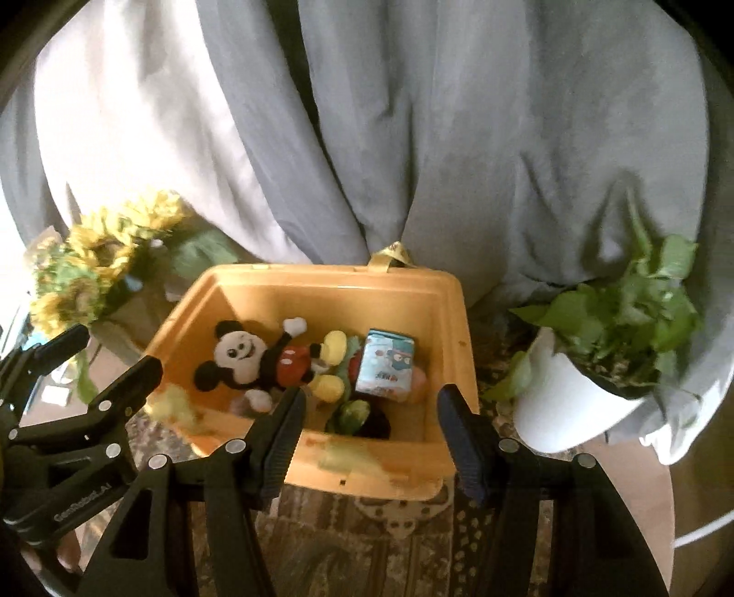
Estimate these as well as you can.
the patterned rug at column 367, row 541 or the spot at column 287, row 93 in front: The spot at column 287, row 93
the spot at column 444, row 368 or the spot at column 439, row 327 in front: The spot at column 444, row 368
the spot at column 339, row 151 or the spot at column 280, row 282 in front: The spot at column 339, row 151
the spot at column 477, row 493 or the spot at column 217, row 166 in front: The spot at column 477, row 493
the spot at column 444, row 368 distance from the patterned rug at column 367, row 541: 7.5 in
